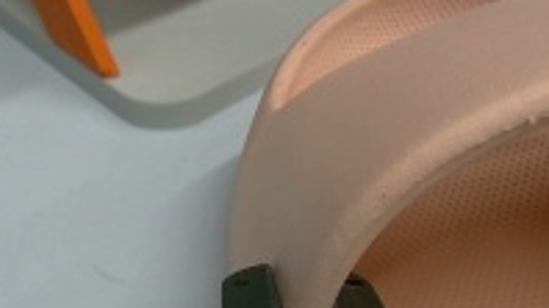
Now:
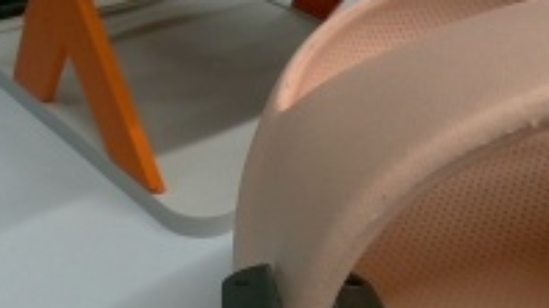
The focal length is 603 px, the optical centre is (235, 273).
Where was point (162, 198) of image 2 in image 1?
[116, 83]
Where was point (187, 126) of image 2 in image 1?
[145, 0]
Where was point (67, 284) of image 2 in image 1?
[2, 195]
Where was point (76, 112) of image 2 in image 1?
out of view
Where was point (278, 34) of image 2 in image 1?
out of view
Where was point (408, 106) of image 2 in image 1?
moved
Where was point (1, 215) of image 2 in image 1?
out of view
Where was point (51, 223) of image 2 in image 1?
out of view
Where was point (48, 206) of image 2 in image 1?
out of view
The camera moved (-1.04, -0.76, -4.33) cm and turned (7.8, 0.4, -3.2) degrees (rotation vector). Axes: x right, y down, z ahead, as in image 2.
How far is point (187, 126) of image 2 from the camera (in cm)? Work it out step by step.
Match in image 1: (145, 0)
Lens distortion: small
Corrected for the turn = (145, 0) rotated by (-7.8, -0.4, 3.2) degrees = (158, 89)
Parallax in y = 89 - 126 = -37 px
Pixels from centre = 89 - 273 = -184 px
Depth = (focal length * move down - pixels from centre * move ahead) / parallax = (603 * (-0.76) - (-184) * (-4.33)) / (-37) = (-458.28 - 796.72) / (-37) = -1255 / (-37) = 33.9 cm
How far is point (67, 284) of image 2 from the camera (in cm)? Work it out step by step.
Match in image 1: (2, 195)
Lens distortion: small
Corrected for the turn = (2, 195) rotated by (-7.8, -0.4, 3.2) degrees = (2, 265)
Parallax in x = 2 - 67 = -65 px
Pixels from centre = 2 - 235 = -233 px
Depth = (focal length * move right - pixels from centre * move ahead) / parallax = (603 * (-1.04) - (-233) * (-4.33)) / (-65) = (-627.12 - 1008.89) / (-65) = -1636.01 / (-65) = 25.2 cm
